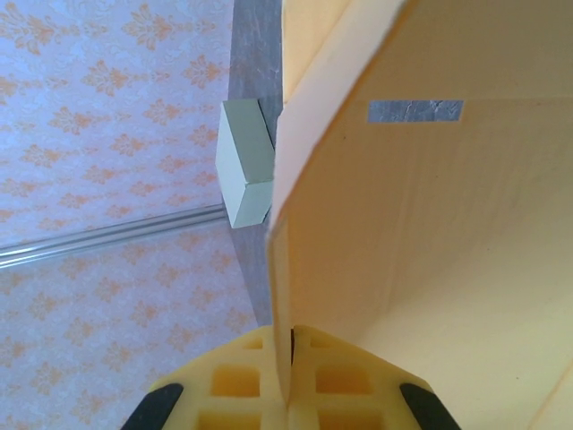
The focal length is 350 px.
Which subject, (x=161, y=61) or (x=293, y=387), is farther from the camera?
(x=161, y=61)

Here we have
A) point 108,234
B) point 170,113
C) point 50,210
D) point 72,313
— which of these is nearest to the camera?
point 170,113

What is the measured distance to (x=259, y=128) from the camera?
0.380 m

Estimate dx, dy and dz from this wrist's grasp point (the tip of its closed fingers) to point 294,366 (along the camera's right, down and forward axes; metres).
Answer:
(0.000, -0.004, -0.023)

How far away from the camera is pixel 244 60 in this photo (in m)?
0.409

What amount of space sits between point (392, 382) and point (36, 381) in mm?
824

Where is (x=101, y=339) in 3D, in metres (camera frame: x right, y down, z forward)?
(-0.384, 0.260, 0.707)

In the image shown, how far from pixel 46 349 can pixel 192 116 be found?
54.6 centimetres

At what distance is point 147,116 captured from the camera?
53.1 centimetres

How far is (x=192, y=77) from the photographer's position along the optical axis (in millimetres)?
491

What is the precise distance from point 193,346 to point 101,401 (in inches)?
7.48

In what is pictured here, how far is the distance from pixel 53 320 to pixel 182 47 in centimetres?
60.9

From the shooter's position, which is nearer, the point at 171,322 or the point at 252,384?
the point at 252,384

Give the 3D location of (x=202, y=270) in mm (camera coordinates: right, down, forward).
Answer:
(-203, 135, 814)

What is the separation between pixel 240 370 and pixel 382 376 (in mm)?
28

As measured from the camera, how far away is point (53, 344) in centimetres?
68.7

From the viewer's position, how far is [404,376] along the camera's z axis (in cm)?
6.5

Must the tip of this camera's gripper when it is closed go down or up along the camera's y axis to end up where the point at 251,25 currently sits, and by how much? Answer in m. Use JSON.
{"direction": "up", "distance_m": 0.229}

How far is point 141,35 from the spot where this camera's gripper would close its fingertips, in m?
0.440

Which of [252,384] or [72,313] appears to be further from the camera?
[72,313]

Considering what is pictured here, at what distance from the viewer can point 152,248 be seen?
0.811 m

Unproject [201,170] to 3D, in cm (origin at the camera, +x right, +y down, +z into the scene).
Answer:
(-17.8, -8.4, 70.7)

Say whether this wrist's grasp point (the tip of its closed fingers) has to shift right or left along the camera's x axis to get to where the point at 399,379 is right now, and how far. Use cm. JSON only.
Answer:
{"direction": "right", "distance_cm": 2.0}

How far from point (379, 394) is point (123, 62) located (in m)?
0.490

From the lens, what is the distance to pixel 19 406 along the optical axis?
63.3 cm

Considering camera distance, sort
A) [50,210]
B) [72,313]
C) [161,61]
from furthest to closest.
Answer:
[72,313] → [50,210] → [161,61]

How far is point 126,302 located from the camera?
74.9cm
